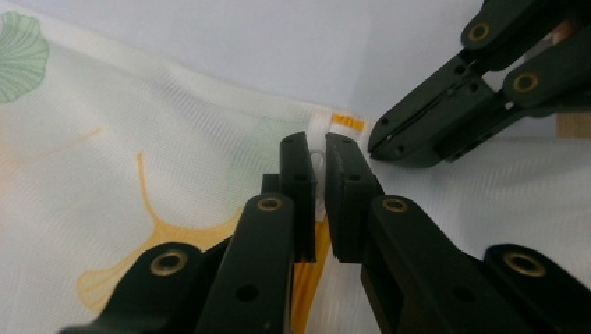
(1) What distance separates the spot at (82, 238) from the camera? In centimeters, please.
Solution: 10.7 centimeters
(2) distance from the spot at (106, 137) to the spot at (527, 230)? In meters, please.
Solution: 0.159 meters
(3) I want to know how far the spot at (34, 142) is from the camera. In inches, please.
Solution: 4.7 inches
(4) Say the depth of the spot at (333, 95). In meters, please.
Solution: 0.128 meters
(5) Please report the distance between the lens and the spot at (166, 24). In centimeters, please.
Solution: 14.2 centimeters
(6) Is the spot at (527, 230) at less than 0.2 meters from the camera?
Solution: Yes
